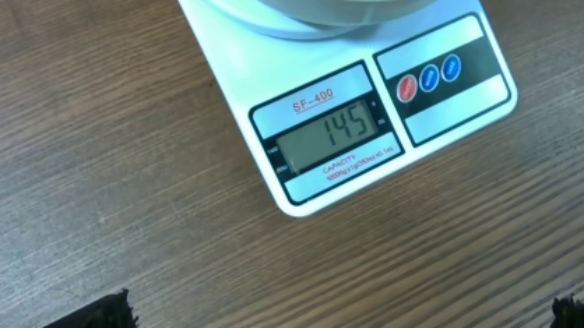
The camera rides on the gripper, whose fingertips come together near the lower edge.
Along the approach axis only, how far from the fingertips to the scale near (467, 99)? Answer in mm.
Answer: 175 millimeters
gripper has to go left to reach the scale near (467, 99)?
Answer: no
